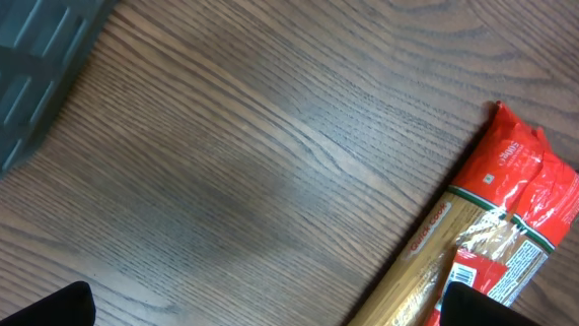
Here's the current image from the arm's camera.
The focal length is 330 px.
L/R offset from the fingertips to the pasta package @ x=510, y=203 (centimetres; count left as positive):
-15.9
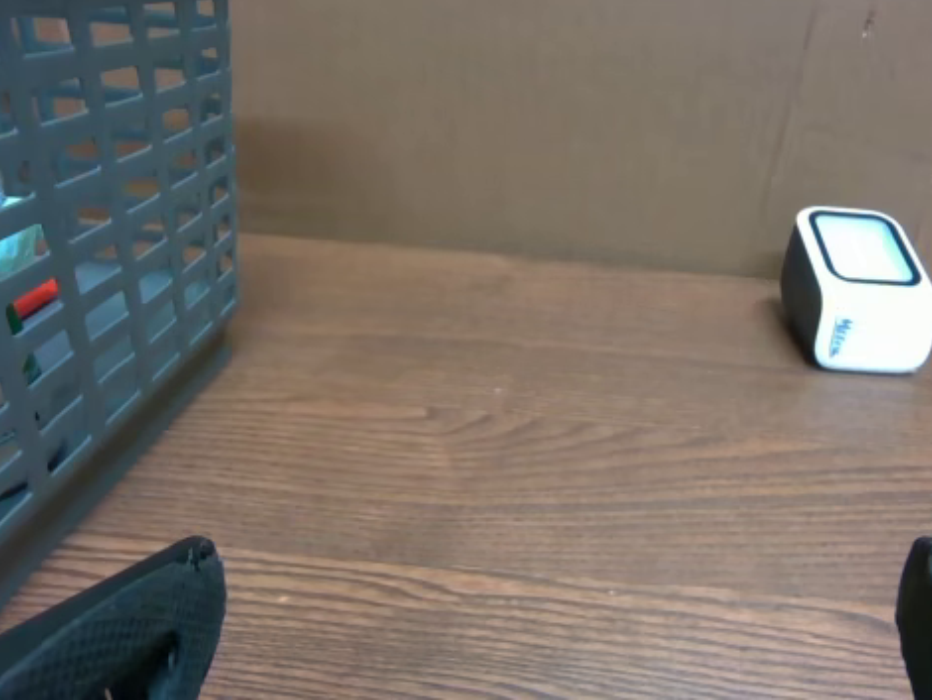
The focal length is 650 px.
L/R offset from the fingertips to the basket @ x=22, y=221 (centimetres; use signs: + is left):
19.1
